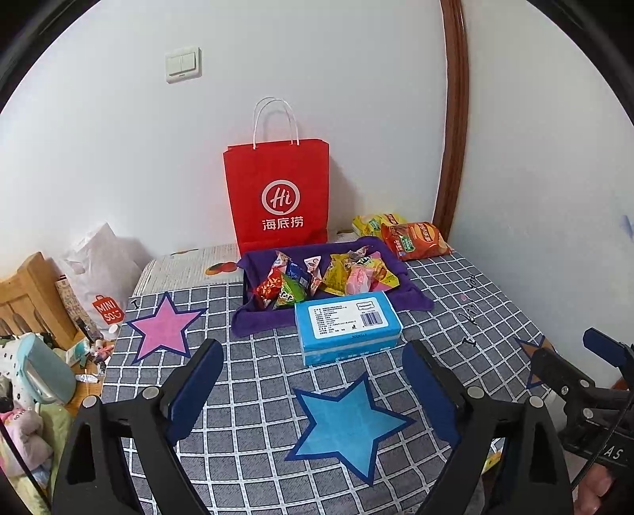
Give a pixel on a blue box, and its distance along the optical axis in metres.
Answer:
(347,327), 0.349 metres

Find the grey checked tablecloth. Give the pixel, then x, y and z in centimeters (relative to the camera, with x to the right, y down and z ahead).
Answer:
[476, 316], at (34.2, 8.7, 42.1)

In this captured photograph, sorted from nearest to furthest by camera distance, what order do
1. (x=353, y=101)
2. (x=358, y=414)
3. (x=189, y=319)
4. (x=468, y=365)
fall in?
(x=358, y=414) → (x=468, y=365) → (x=189, y=319) → (x=353, y=101)

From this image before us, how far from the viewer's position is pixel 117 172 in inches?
17.59

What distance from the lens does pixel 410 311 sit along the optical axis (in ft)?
1.468

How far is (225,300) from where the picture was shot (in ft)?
1.545

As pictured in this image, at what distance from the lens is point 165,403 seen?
64 mm

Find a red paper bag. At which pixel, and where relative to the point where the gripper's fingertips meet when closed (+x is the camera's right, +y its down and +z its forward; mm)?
[277, 198], offset (-76, -202, 384)

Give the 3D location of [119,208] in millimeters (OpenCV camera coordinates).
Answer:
(-537, -186, 503)

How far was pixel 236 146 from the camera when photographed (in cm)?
51.6

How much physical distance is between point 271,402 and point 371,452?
6.03 inches

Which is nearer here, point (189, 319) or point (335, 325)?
point (335, 325)

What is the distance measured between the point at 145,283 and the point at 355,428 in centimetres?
56.6

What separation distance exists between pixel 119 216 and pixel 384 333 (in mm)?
719

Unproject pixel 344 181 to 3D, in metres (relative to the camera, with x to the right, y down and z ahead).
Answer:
(0.092, -0.266, 0.656)

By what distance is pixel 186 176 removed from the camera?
1.729 feet

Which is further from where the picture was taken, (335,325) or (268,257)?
(268,257)

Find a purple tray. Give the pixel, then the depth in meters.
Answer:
(412, 295), 0.441 meters

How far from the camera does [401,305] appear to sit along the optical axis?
0.446m

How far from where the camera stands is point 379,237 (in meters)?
0.631

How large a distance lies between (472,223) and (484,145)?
10.57 inches
